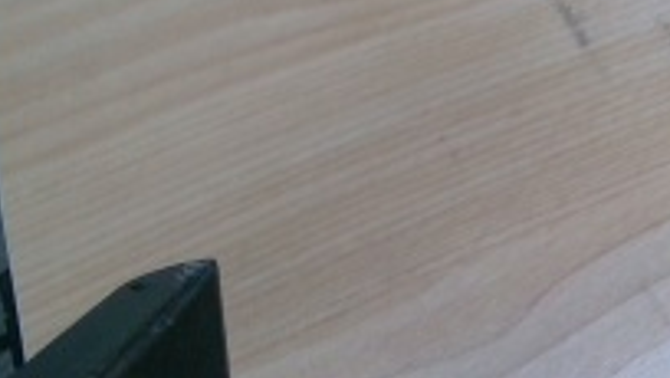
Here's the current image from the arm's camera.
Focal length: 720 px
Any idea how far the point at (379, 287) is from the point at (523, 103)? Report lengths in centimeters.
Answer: roughly 6 cm
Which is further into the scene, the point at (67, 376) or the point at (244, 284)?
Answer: the point at (244, 284)
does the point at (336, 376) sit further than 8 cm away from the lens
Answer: yes
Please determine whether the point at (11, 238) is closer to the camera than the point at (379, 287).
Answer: no
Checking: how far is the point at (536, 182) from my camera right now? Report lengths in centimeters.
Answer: roughly 16 cm
